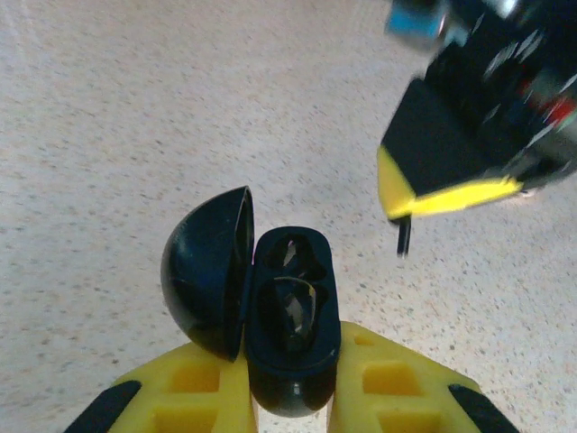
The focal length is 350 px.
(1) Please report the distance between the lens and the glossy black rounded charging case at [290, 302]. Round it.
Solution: Its depth is about 0.07 metres.
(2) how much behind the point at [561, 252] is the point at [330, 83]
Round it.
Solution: My estimate is 0.08 metres.
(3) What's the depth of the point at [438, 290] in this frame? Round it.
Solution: The depth is 0.27 metres.
